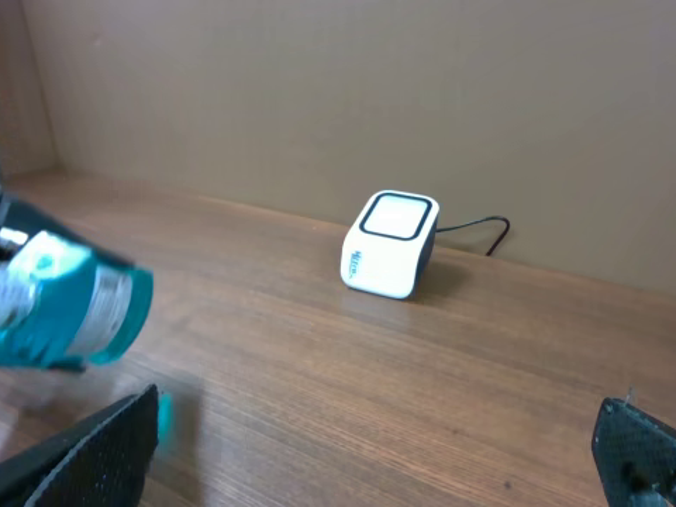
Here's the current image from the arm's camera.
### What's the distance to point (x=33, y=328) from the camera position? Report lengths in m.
About 0.260 m.

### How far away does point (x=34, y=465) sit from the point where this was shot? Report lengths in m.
About 0.068 m.

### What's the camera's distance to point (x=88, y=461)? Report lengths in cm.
About 7.8 cm.

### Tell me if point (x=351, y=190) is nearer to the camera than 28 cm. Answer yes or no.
No.

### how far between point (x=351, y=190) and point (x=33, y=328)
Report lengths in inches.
About 19.1 in.

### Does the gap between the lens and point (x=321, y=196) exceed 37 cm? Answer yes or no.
Yes.

